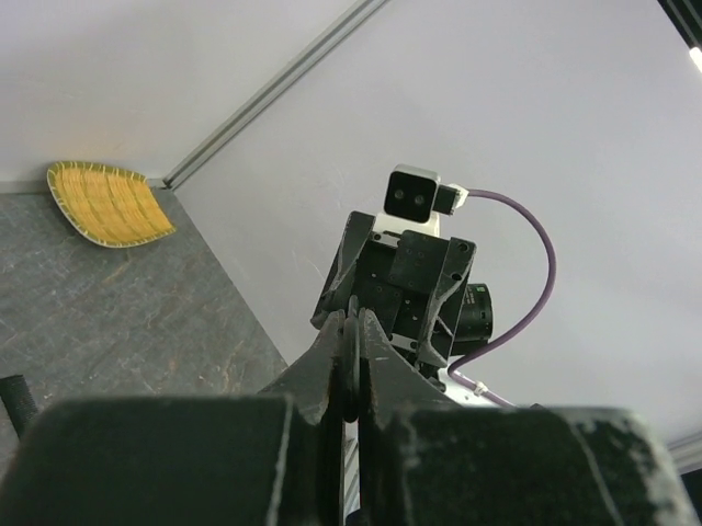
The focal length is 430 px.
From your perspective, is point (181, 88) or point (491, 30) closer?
point (181, 88)

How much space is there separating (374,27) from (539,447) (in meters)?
0.910

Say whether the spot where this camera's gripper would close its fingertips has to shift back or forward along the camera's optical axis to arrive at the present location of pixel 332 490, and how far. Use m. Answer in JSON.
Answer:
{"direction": "back", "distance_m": 0.087}

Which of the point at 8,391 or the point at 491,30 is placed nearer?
the point at 8,391

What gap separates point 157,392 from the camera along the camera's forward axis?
0.644m

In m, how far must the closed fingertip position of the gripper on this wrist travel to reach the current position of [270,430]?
0.116

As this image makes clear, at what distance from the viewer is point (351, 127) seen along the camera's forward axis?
2.824 feet

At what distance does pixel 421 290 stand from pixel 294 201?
0.639m

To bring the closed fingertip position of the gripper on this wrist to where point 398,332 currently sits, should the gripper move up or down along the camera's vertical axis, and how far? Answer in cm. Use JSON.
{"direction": "down", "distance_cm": 3.2}

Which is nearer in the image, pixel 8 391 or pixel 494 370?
pixel 8 391

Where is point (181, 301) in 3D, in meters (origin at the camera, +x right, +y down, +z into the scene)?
(-0.323, 0.069, 0.786)

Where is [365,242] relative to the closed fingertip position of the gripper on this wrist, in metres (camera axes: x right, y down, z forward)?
(0.008, -0.036, 0.192)

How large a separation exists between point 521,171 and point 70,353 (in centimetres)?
78.1

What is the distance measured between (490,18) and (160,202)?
73.3cm

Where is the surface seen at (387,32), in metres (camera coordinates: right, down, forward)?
(0.057, -0.440, 0.809)

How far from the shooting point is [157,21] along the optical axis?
0.545 meters

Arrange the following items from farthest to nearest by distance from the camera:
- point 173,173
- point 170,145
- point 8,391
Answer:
point 173,173
point 170,145
point 8,391

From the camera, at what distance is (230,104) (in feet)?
2.808

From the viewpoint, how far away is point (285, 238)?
94.0cm

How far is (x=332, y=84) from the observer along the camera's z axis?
0.854 meters

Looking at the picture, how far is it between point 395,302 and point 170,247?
2.142 ft

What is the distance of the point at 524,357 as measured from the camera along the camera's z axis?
0.860 metres

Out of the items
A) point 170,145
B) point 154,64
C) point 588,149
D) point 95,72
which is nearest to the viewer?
point 95,72

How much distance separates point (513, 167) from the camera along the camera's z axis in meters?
0.798

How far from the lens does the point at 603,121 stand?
0.747 metres

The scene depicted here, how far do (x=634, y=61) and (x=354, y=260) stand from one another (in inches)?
28.12

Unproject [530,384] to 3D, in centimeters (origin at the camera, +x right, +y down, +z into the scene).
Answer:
(35.0, 24.3, 86.9)
